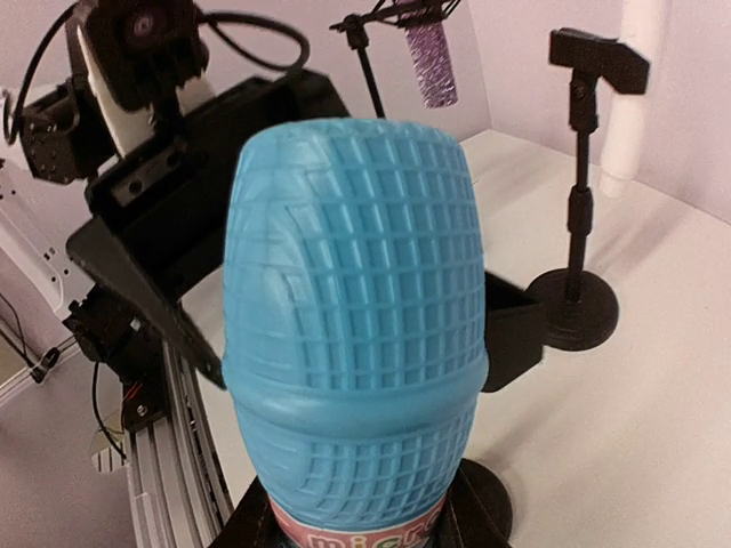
How long would a straight line from point x=576, y=232 to point x=56, y=39 be?
1. 36.6 centimeters
2. 19.2 centimeters
3. 69.6 centimeters
-> 3. 69.6 centimeters
What depth does the camera see point x=103, y=47 at?
1. 8.9 centimeters
2. 16.4 centimeters
-> 1. 8.9 centimeters
At what distance from the camera does point x=214, y=371 appear?
1. 53.7 centimeters
2. 24.9 centimeters
3. 11.5 centimeters
4. 5.4 centimeters
-> 3. 11.5 centimeters
In this picture, how far from the camera is point x=576, y=232?
1. 19.8 centimeters
2. 78.1 centimeters
3. 31.2 centimeters
4. 49.4 centimeters
-> 3. 31.2 centimeters
I'd like the distance from the camera to point x=392, y=493.
1. 12.9 centimeters
2. 3.4 centimeters
3. 8.3 centimeters
4. 5.3 centimeters
-> 4. 5.3 centimeters
Point x=103, y=47 to point x=392, y=493, how far?
1. 13.8 centimeters
2. 1.5 centimeters
3. 3.1 centimeters
4. 6.6 centimeters
-> 1. 13.8 centimeters
